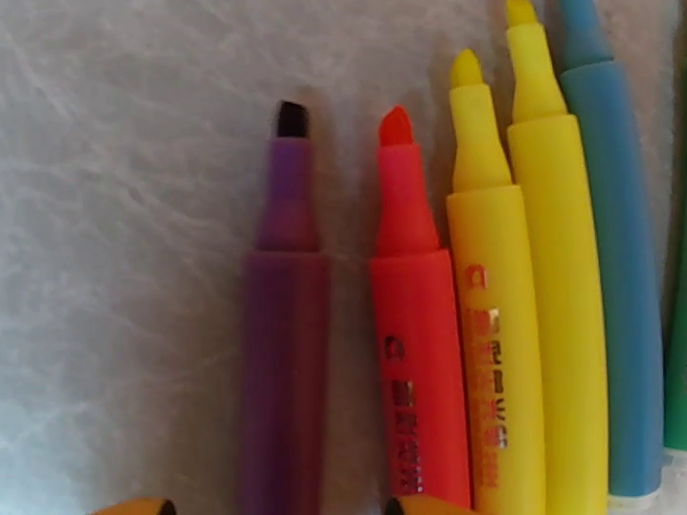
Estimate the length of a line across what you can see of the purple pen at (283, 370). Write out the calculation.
Actual size ≈ 1.4 cm
Opposite edges: (244, 370), (325, 372)
Size in pixels = √((325 − 244)² + (372 − 370)²) = 81 px
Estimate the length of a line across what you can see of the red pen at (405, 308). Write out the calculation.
Actual size ≈ 1.4 cm
Opposite edges: (375, 312), (455, 304)
Size in pixels = √((455 − 375)² + (312 − 304)²) = 80 px
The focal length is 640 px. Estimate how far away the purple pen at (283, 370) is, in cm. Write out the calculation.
Depth = focal length × actual size / size in pixels = 640 × 1.4 / 81 = 11.1 cm
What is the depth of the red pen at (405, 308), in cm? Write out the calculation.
Depth = focal length × actual size / size in pixels = 640 × 1.4 / 80 = 11.2 cm
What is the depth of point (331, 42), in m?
0.121
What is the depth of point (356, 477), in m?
0.115
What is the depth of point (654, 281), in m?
0.108
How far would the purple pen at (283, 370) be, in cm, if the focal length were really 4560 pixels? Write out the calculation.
Depth = focal length × actual size / size in pixels = 4560 × 1.4 / 81 = 78.8 cm
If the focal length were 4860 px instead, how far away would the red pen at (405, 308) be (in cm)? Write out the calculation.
Depth = focal length × actual size / size in pixels = 4860 × 1.4 / 80 = 85.0 cm
